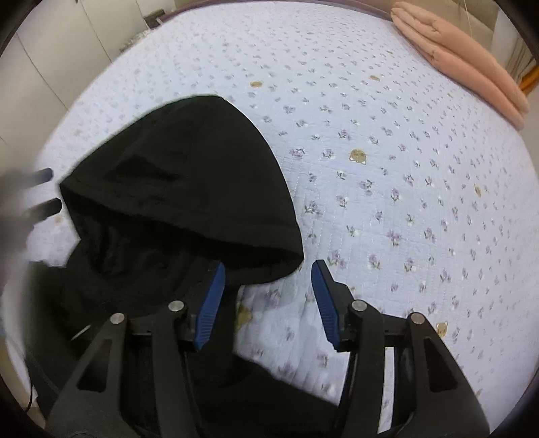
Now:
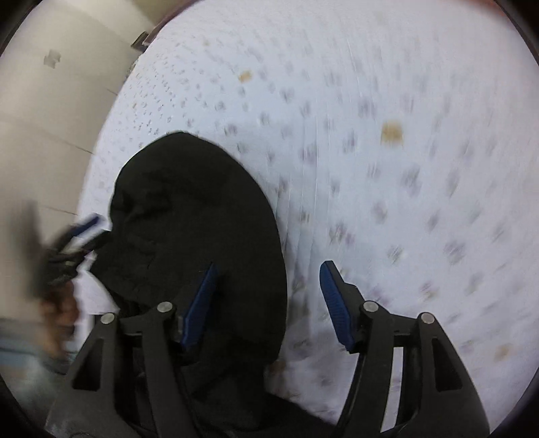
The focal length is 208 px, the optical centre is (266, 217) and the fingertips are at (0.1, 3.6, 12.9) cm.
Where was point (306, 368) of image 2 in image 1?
[273, 320]
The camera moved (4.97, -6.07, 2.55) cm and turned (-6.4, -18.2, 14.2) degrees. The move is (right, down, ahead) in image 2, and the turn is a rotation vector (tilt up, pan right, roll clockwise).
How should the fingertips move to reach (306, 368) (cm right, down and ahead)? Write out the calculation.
Match in image 1: (273, 320)
Lens distortion: too large to triangulate
Estimated depth ≈ 14.7 cm
Right of the camera ≈ 3.5 cm
Down from the camera ≈ 13.5 cm
From the fingertips = (right, down, depth) − fingertips = (3.5, 13.5, 14.7) − (0.1, 3.6, 12.9) = (3.4, 9.9, 1.8) cm
Is that point where the fingertips would close? no
